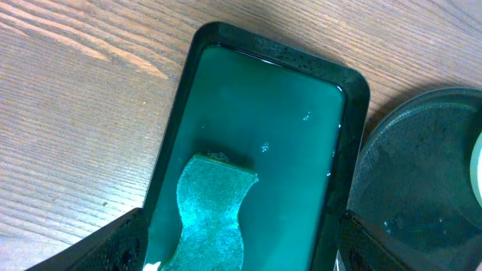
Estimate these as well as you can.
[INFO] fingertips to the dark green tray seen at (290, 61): 5.1 cm right; 2.9 cm up; 19.9 cm forward
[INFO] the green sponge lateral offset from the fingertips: 2.5 cm left
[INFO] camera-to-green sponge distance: 22.7 cm
